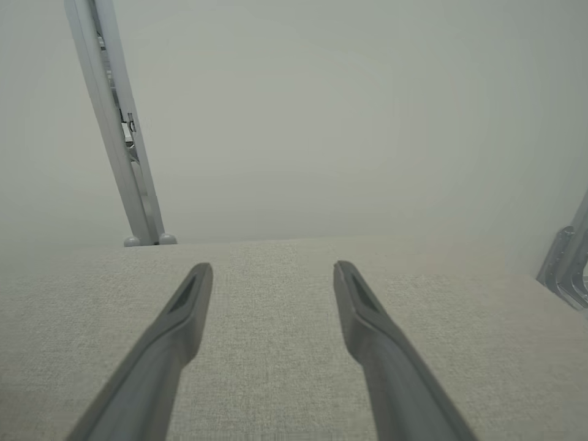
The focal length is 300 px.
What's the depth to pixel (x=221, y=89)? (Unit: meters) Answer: 0.553
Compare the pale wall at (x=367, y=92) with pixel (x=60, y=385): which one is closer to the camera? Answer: pixel (x=60, y=385)
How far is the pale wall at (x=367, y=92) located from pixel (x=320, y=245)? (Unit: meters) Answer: 0.344
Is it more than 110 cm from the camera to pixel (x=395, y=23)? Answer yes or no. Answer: No
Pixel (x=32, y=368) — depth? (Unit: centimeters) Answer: 20.4
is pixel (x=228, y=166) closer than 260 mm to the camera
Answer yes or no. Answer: No
